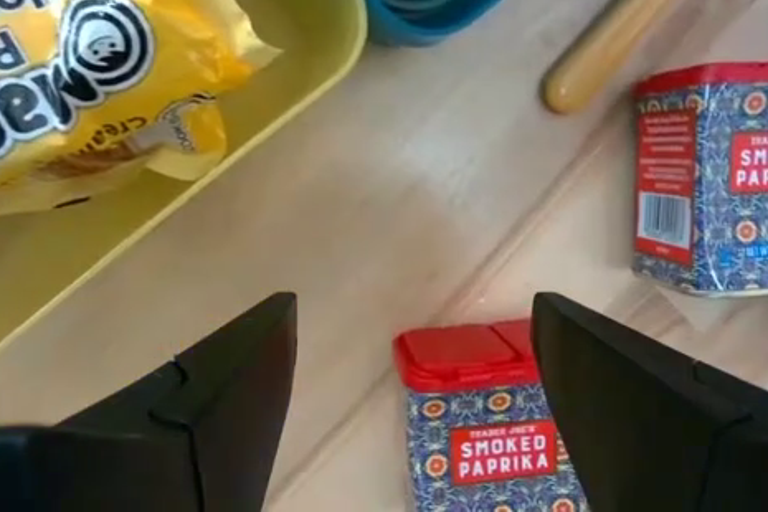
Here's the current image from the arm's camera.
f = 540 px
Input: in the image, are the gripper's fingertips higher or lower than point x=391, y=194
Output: lower
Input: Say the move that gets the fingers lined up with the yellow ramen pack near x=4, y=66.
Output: 9.2 centimeters to the left / 4.7 centimeters up
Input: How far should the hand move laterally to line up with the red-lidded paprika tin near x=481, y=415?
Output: 2.8 centimeters to the right
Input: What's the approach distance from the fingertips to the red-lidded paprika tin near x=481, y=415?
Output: 5.3 centimeters
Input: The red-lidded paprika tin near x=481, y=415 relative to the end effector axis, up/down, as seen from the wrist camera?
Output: 7.0 centimeters down
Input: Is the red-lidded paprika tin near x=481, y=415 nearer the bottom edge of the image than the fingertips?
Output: yes
